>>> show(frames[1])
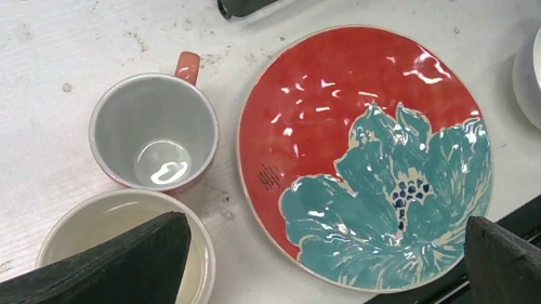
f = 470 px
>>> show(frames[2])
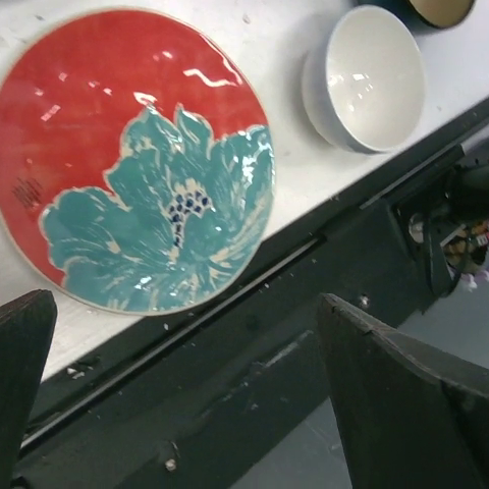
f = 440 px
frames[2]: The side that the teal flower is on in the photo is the left.
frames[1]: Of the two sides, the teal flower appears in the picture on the right.
